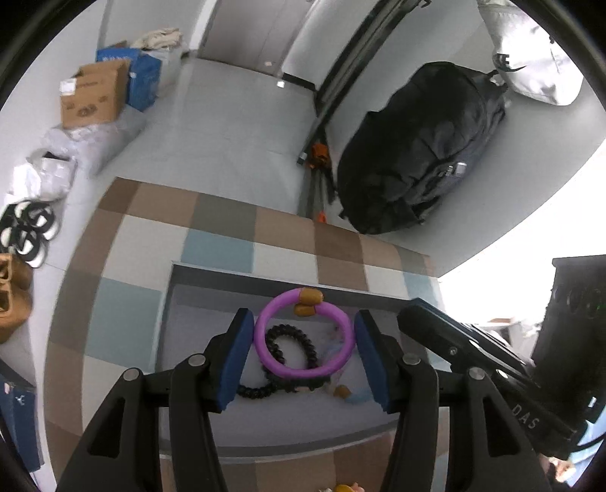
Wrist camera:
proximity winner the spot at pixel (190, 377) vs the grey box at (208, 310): spot at pixel (190, 377)
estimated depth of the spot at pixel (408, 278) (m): 0.283
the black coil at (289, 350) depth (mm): 171
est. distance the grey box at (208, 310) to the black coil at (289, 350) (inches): 2.7
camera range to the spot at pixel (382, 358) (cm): 7.8
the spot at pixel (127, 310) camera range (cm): 13.0
